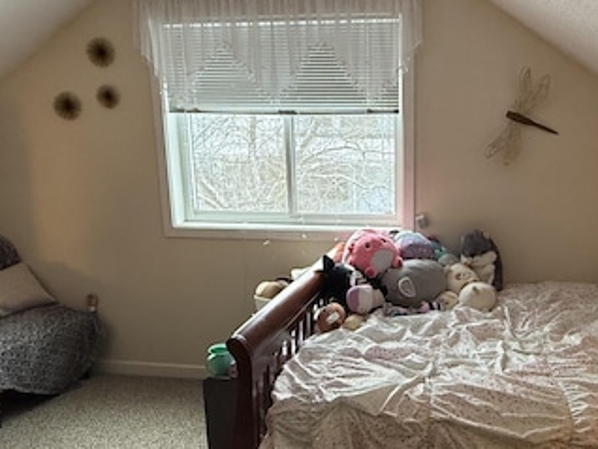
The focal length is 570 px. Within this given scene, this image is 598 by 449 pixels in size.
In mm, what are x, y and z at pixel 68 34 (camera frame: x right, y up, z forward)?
(-1149, 984, 3254)

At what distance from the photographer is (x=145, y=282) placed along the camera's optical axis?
3.41 meters

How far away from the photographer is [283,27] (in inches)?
113

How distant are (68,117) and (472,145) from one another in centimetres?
216

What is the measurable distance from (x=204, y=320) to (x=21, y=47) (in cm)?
167

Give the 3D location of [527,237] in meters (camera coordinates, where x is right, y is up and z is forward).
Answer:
(1.15, -0.07, 2.71)

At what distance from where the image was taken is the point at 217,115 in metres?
3.19

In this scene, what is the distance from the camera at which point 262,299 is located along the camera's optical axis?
9.26 feet

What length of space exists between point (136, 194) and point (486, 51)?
2.00 m

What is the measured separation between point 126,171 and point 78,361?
1.03m

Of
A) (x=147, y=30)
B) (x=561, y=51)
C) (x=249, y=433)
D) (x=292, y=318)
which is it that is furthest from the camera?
(x=147, y=30)

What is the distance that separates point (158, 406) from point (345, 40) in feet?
6.75

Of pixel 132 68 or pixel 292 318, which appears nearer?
pixel 292 318

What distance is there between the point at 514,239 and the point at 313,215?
1.08 meters

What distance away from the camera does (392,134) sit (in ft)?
9.49

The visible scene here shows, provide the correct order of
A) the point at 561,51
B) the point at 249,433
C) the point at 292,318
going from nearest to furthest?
the point at 249,433 < the point at 292,318 < the point at 561,51

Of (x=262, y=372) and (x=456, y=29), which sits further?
(x=456, y=29)

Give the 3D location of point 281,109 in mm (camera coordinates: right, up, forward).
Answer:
(-69, 592, 3016)

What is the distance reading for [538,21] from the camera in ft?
7.49

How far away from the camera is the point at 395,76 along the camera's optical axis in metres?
2.75

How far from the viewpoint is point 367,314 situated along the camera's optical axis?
2337 millimetres

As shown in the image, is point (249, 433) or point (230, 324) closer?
point (249, 433)

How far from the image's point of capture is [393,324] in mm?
2172
